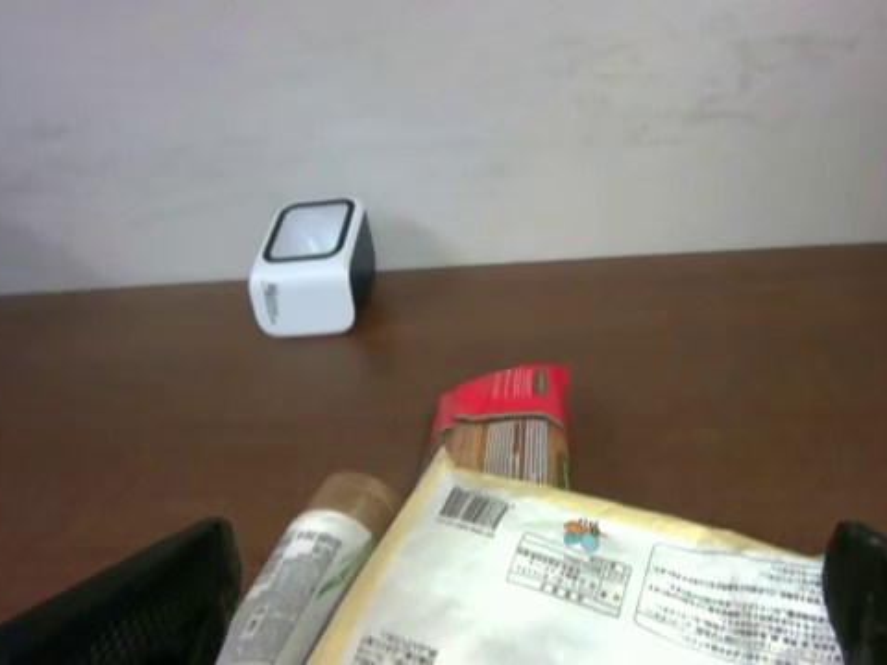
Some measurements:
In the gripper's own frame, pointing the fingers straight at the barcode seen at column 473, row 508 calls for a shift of 0.9 inches left and 3.6 inches down.
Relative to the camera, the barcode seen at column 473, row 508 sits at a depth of 9.3 inches.
